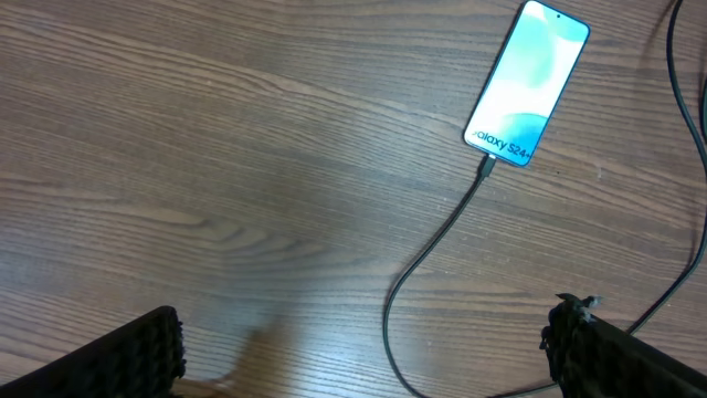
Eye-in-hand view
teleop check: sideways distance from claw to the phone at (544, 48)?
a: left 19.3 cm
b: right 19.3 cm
b: right 19.3 cm

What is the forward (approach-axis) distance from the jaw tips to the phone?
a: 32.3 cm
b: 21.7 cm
a: 32.3 cm

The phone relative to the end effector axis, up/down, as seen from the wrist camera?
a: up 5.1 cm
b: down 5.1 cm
a: up 5.1 cm

